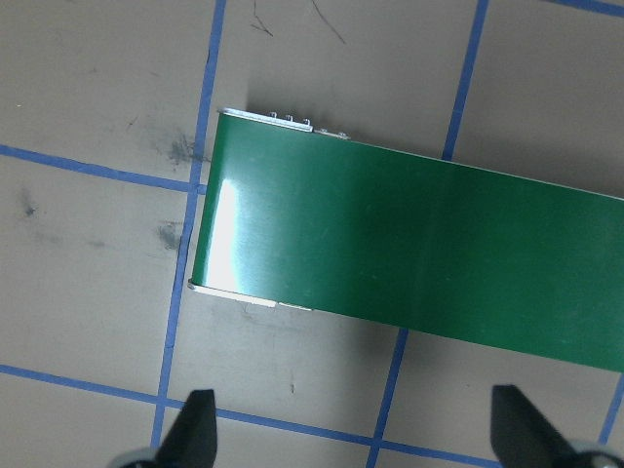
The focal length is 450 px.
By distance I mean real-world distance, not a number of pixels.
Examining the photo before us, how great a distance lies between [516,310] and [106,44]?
0.46 metres

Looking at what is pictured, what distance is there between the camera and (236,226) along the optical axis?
39.6cm

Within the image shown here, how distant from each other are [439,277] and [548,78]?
224 mm

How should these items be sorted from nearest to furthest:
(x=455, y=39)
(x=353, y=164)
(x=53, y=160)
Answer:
(x=353, y=164) → (x=455, y=39) → (x=53, y=160)

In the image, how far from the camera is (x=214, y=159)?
39.0 centimetres

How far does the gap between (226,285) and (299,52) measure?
0.23 meters

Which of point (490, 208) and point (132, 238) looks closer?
point (490, 208)

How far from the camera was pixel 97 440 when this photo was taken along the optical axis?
508mm

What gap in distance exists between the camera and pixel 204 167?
1.497 ft

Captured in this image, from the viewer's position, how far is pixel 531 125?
441mm

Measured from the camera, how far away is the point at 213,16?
0.43m

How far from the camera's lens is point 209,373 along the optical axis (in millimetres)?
492

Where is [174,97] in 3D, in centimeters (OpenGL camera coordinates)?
(-14.2, 13.2, -44.6)

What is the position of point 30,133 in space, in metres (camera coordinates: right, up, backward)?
(-0.291, 0.100, -0.455)

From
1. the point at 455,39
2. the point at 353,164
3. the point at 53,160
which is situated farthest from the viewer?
the point at 53,160

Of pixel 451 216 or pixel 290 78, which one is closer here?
pixel 451 216

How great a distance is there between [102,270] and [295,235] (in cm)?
22.6

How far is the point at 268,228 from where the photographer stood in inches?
15.57

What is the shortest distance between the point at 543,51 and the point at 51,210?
0.52 m

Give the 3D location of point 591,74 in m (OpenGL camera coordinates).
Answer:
(0.264, 0.151, -0.432)

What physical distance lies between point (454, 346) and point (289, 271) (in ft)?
0.68

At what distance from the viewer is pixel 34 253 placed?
0.47 metres

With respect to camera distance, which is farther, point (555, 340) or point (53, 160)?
point (53, 160)
